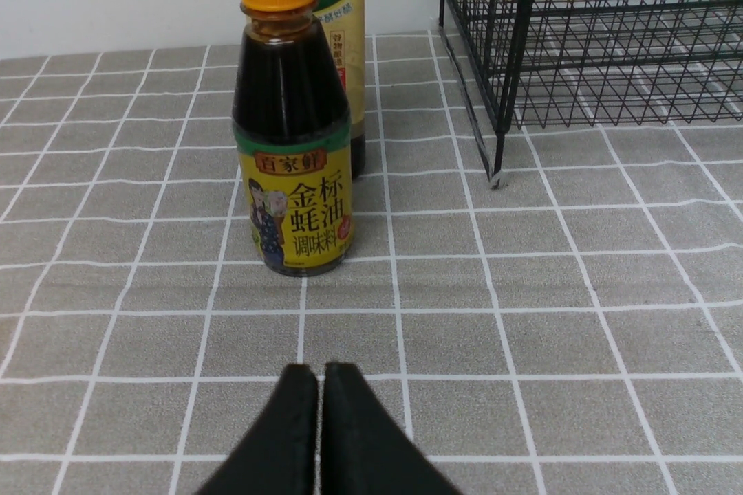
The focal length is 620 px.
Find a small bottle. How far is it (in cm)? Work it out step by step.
Pixel: (292, 115)
Edges: (236, 139), (350, 136)
Size in the image = sqrt((350 - 236)**2 + (139 - 136)**2) = 114 px
Physical size ~ 5.2 cm
Depth = focal length * physical size / size in the image = 620 * 5.2 / 114 = 28.3 cm
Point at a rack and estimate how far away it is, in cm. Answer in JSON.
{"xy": [591, 62], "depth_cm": 47.0}
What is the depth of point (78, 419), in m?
0.27
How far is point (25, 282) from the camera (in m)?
0.33
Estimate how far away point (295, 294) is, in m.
0.31
